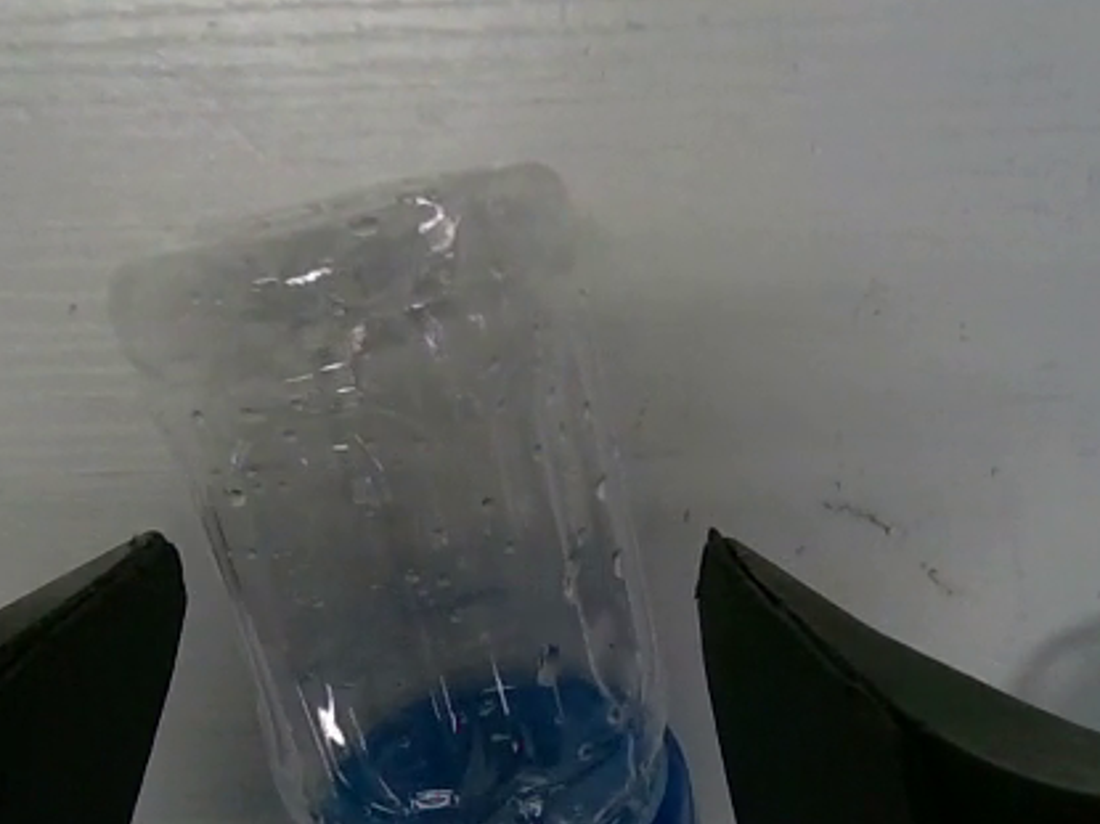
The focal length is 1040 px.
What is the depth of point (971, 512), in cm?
20.3
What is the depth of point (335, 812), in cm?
16.5
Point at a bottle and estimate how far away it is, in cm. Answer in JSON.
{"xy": [367, 364], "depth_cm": 17.7}
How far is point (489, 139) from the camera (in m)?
0.176
